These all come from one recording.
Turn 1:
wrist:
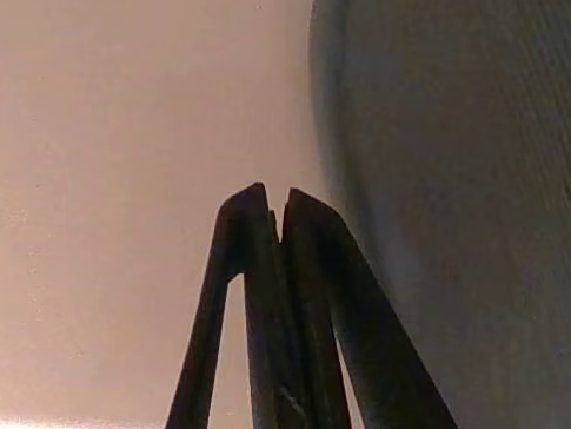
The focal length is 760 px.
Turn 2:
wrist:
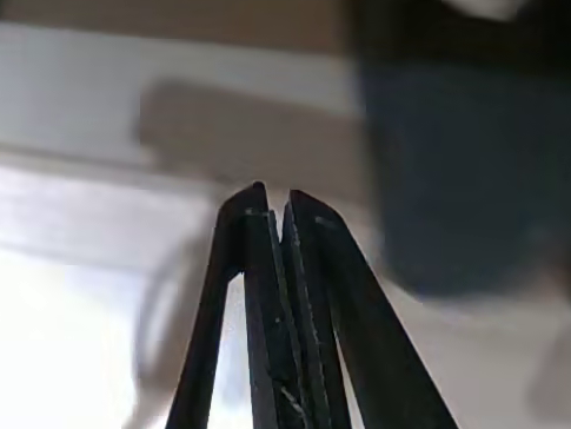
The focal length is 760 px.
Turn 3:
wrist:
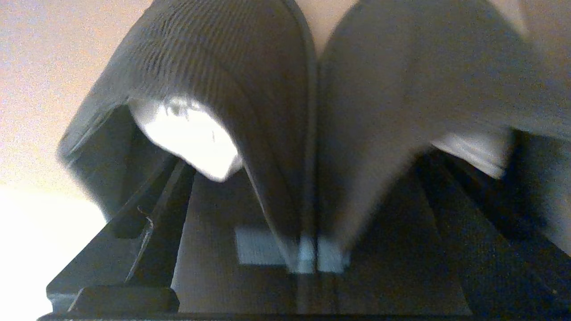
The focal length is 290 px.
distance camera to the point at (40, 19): 6 in.
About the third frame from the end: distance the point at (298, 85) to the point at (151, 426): 3 in.
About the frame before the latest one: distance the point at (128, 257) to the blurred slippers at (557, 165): 10 in.
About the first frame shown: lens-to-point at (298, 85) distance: 6 in.
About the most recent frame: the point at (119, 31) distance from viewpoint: 6 in.
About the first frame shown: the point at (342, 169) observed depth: 6 in.
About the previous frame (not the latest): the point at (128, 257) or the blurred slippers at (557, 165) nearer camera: The blurred slippers at (557, 165).
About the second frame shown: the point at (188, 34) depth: 16 in.
